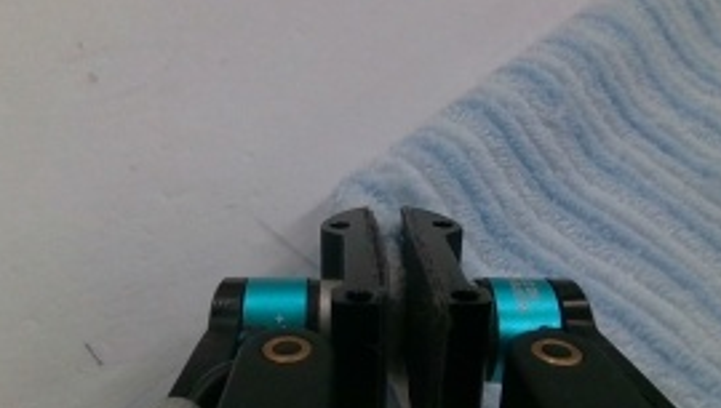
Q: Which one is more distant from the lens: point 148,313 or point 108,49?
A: point 108,49
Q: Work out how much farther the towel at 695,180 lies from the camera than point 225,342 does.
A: 0.071 meters
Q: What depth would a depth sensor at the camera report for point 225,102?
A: 0.143 meters
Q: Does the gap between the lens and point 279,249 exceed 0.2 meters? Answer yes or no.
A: no
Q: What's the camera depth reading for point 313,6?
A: 0.172 meters
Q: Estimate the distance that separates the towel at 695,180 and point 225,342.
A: 0.126 meters
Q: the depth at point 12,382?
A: 0.096 meters
